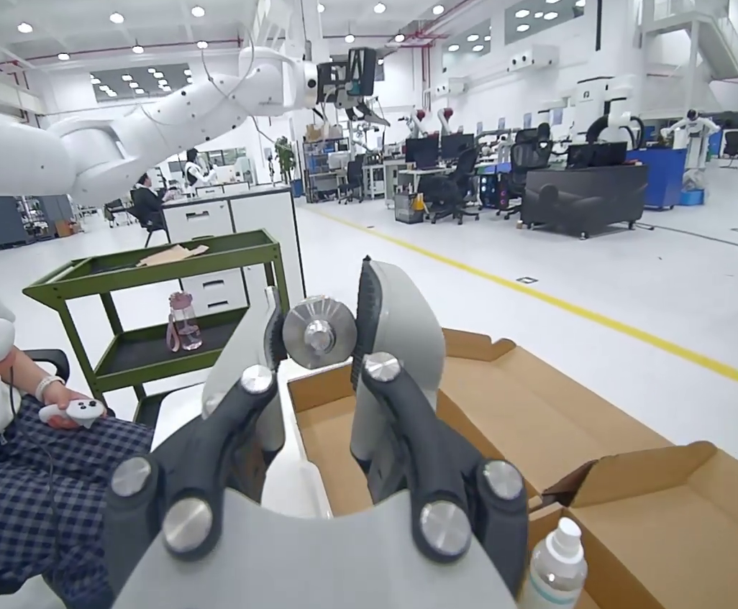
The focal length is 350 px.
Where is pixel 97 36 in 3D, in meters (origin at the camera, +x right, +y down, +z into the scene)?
(-4.800, -4.778, 5.117)

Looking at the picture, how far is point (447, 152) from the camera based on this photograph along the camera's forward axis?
514.2 cm

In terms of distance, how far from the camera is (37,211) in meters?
5.216

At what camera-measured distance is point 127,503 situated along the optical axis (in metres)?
0.061

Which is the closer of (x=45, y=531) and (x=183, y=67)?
(x=45, y=531)

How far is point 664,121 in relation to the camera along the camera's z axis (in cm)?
528.5

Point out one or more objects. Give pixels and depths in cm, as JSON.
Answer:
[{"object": "bottle", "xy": [552, 581], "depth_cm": 26.6}]

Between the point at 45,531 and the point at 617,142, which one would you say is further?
the point at 617,142

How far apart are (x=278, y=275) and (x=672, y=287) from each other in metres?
2.646

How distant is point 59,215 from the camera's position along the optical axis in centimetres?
535.2

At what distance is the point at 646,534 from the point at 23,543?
83.7 centimetres

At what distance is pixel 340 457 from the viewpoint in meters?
0.502

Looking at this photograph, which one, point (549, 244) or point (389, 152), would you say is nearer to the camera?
point (549, 244)

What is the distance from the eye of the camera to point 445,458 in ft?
0.238

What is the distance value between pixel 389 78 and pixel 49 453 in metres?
8.012

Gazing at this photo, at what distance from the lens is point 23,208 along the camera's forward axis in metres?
4.996

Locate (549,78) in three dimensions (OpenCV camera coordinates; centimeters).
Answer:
(307.8, -383.3, 580.1)

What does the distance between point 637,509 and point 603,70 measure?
679.3cm
